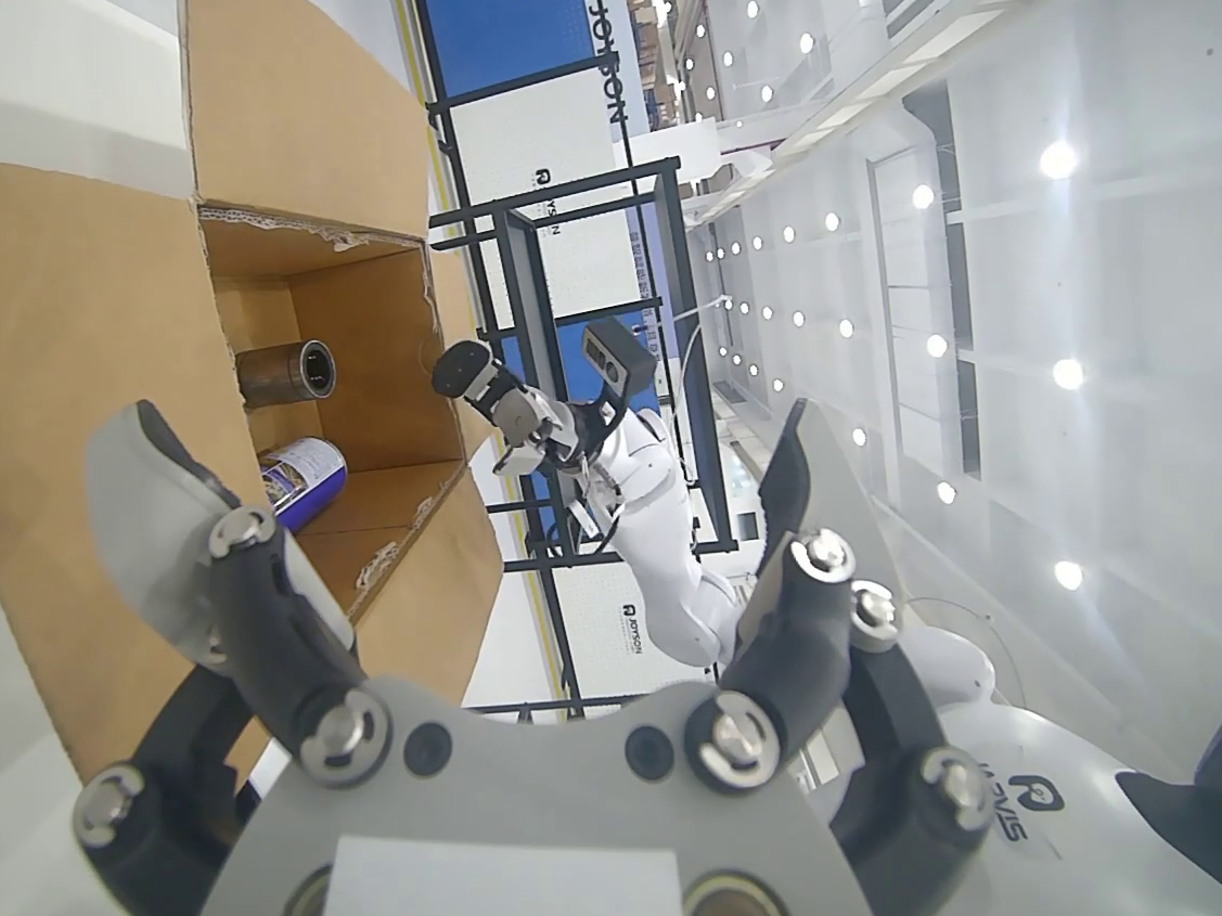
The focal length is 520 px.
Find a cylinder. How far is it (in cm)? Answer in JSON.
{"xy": [290, 373], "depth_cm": 42.7}
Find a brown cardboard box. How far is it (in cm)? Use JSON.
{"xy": [48, 301], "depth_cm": 14.4}
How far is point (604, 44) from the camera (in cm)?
293.9
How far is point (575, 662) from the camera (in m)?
3.563
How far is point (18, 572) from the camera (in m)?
0.122
